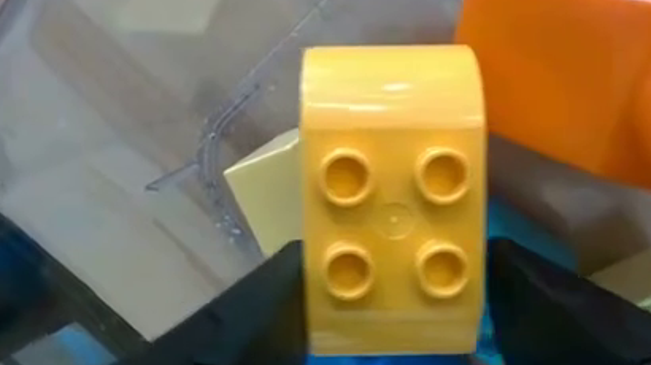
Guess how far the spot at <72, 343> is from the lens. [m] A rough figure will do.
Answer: 0.23 m
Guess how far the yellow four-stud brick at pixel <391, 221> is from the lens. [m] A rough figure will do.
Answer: 0.09 m
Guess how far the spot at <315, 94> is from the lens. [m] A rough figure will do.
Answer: 0.09 m
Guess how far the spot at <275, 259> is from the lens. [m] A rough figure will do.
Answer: 0.10 m
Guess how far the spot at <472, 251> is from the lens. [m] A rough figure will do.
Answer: 0.09 m
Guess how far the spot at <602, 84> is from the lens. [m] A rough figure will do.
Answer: 0.08 m
